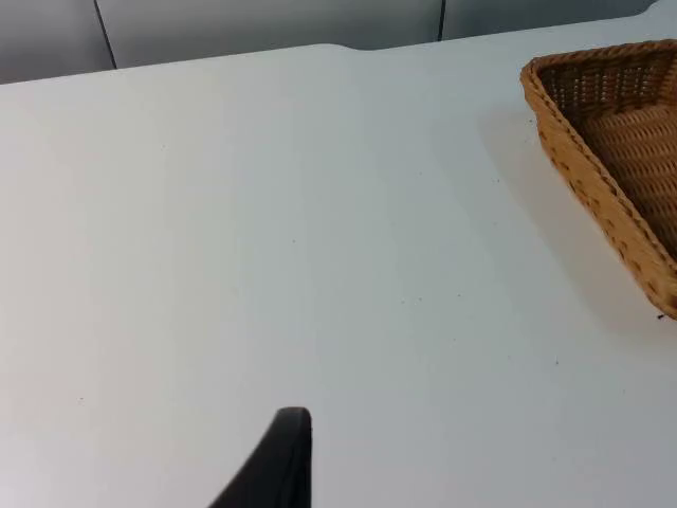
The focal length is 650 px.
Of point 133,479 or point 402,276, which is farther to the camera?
point 402,276

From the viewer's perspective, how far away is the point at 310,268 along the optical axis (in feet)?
1.74

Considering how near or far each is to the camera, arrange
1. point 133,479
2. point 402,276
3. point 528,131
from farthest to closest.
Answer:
1. point 528,131
2. point 402,276
3. point 133,479

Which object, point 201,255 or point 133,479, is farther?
point 201,255

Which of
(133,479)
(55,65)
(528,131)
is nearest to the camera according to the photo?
(133,479)

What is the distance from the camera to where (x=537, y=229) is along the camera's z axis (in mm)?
557

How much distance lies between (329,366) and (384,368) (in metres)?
0.04

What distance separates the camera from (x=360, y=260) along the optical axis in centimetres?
53.6

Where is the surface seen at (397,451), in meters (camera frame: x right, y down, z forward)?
(0.036, 0.121, 0.423)

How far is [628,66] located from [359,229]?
1.014ft

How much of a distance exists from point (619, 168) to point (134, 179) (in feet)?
1.46

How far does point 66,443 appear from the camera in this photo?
0.43m

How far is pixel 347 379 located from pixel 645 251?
0.23 metres

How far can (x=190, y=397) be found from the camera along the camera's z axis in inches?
17.85

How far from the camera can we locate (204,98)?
0.70 meters

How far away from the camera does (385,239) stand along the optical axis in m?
0.55

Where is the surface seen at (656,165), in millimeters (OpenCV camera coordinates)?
(283, -90, 591)

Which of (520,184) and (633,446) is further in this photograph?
(520,184)

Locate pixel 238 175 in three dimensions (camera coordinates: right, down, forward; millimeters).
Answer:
(-98, -85, 612)

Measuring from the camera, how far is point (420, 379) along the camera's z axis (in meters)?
0.46

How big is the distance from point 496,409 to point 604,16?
2.097 ft

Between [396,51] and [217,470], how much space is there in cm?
52.7

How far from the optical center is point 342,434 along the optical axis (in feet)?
1.42
